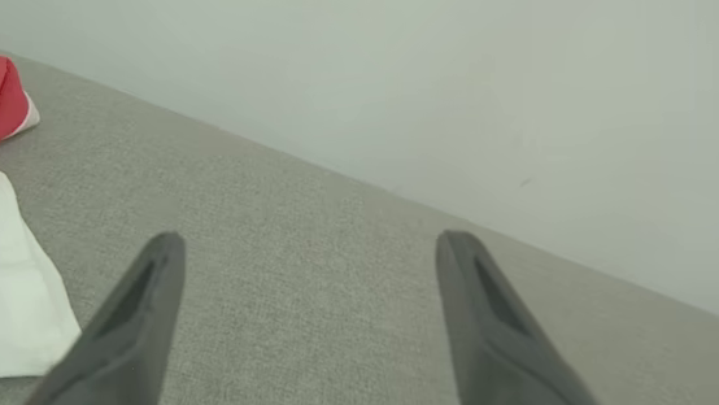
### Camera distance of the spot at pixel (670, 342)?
466 millimeters

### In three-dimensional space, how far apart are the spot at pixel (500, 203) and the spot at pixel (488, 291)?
605 millimeters

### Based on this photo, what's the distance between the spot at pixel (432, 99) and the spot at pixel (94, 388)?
581 millimeters

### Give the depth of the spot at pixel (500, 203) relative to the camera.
686 millimeters

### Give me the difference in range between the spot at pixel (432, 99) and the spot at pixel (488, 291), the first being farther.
537 millimeters

